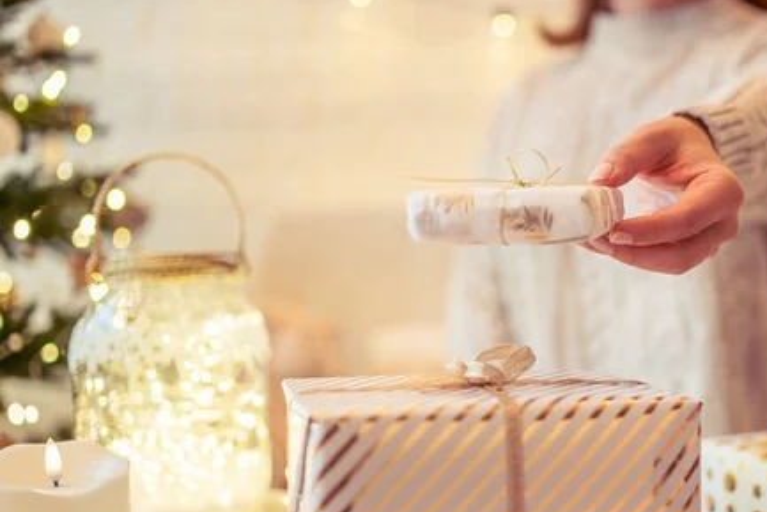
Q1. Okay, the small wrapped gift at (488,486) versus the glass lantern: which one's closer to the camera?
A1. The small wrapped gift.

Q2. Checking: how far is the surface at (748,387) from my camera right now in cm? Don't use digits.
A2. One hundred fifty-six centimetres.

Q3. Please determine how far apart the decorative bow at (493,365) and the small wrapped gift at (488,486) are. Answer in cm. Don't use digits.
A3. Nine centimetres.

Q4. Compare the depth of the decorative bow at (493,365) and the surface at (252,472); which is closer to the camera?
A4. The decorative bow at (493,365).

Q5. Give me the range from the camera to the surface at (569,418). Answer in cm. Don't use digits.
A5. Ninety centimetres.

